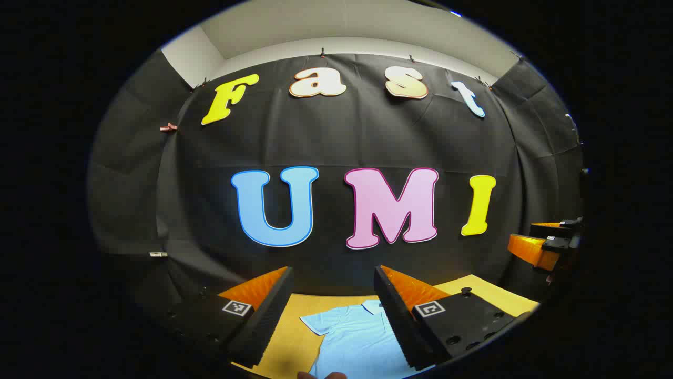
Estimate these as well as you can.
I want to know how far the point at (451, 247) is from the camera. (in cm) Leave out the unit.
56.3
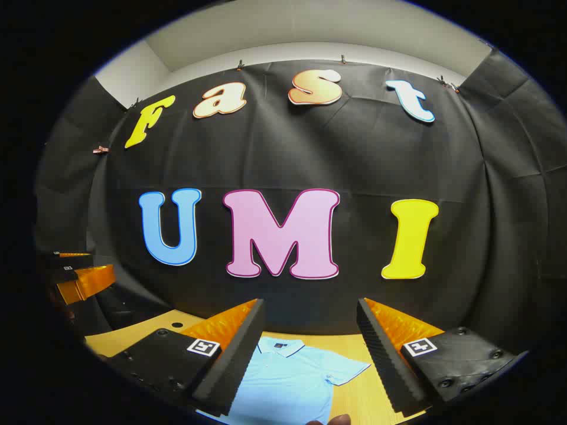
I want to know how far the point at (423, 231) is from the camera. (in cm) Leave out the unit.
47.7
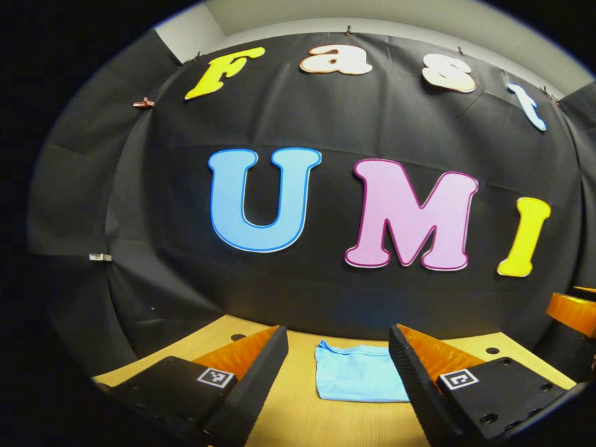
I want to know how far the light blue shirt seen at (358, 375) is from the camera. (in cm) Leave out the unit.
38.6
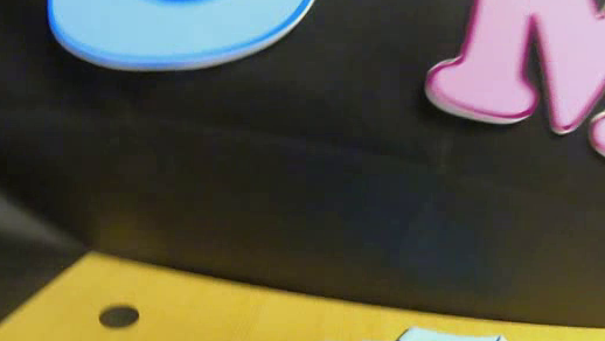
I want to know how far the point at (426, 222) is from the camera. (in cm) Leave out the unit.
40.5
